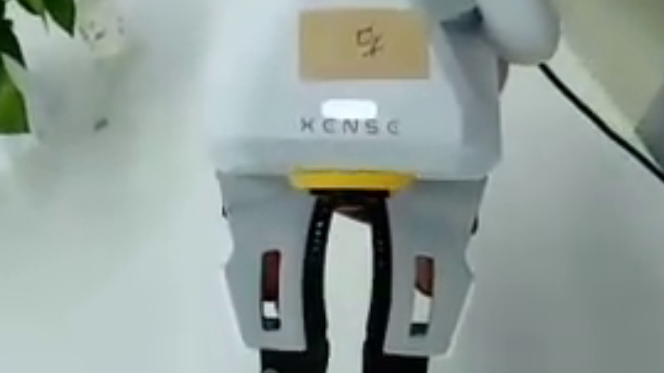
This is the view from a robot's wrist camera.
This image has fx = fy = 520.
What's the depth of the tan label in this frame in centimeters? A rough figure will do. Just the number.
10
